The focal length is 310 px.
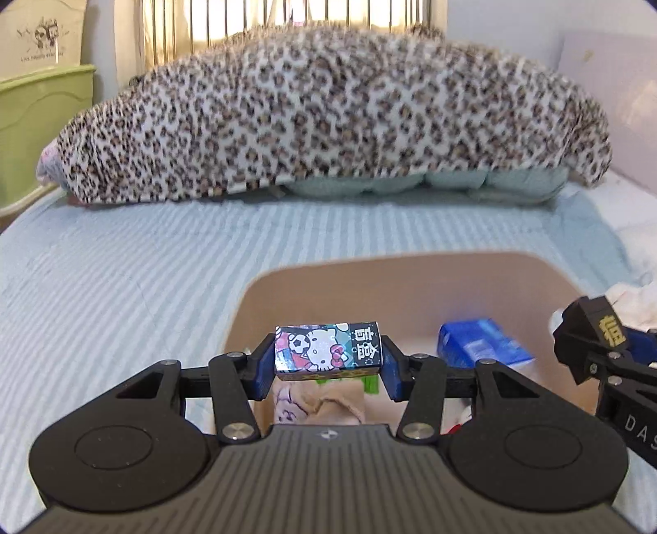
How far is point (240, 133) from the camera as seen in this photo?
1.733ft

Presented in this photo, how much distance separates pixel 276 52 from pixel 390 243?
0.444 meters

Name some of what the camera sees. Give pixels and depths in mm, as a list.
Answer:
- Hello Kitty box (327, 347): 133 mm
- beige basket (411, 271): 274 mm
- bed (123, 263): 433 mm

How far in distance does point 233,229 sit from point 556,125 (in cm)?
69.1

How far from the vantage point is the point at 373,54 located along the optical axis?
1.620ft

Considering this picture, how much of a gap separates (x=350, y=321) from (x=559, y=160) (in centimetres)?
58.9

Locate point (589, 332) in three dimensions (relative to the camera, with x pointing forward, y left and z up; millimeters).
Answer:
(119, -141, -35)

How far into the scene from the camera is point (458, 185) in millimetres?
640

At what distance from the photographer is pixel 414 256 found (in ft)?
0.878

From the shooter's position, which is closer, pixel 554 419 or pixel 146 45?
pixel 554 419

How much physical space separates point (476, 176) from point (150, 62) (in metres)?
1.644

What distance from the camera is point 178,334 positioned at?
0.323 m

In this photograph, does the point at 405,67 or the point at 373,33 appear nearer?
the point at 405,67

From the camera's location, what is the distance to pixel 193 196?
60.1cm

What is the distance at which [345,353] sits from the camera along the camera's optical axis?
0.131 metres

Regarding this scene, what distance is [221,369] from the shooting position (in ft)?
0.295

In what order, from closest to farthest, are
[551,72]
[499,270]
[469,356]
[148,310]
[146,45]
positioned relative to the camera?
[469,356]
[499,270]
[148,310]
[551,72]
[146,45]

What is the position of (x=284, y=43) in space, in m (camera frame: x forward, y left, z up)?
(0.514, 0.095, 0.470)
